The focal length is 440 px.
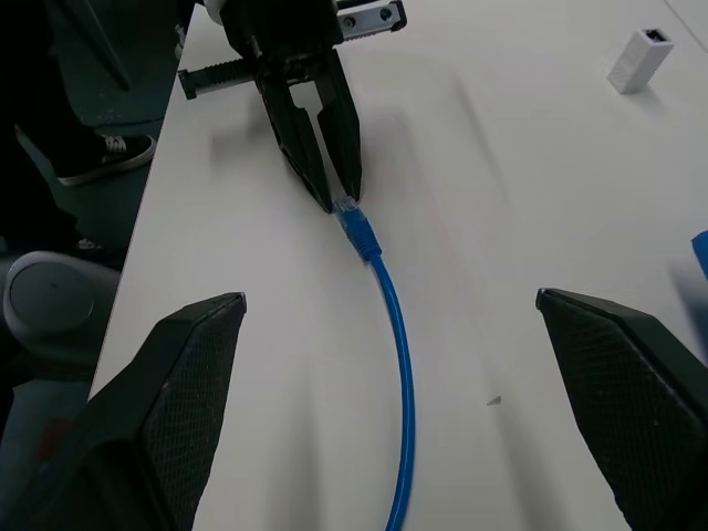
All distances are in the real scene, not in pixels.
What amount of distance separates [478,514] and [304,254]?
133 millimetres

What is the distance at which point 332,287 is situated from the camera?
0.680ft

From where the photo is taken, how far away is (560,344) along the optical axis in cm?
9.4

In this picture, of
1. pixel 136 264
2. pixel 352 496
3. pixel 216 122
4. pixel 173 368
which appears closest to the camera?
pixel 173 368

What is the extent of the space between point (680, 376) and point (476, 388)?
0.413 feet

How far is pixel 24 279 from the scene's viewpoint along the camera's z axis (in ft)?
1.071

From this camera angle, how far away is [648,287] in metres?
0.214

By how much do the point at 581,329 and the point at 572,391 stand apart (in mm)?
14

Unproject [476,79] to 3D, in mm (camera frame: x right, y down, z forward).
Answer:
(89, -129, 300)

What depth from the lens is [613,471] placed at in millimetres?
74

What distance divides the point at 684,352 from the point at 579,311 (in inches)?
0.77

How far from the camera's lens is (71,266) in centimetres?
35.3

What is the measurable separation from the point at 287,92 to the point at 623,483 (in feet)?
0.663

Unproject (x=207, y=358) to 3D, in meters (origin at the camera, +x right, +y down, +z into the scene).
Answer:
(-0.025, 0.017, 0.077)

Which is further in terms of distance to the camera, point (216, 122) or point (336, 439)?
point (216, 122)

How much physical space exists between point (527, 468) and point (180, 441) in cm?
14.9

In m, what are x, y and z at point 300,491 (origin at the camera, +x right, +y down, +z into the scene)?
(-0.018, 0.085, 0.163)

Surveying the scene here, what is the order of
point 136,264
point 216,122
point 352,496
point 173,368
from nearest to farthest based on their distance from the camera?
point 173,368 → point 352,496 → point 136,264 → point 216,122

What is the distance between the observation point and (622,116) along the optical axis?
28.6 cm

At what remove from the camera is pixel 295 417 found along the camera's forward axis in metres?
0.177

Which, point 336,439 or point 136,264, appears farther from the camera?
point 136,264

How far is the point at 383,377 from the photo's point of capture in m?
0.185

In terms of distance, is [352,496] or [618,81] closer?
[352,496]
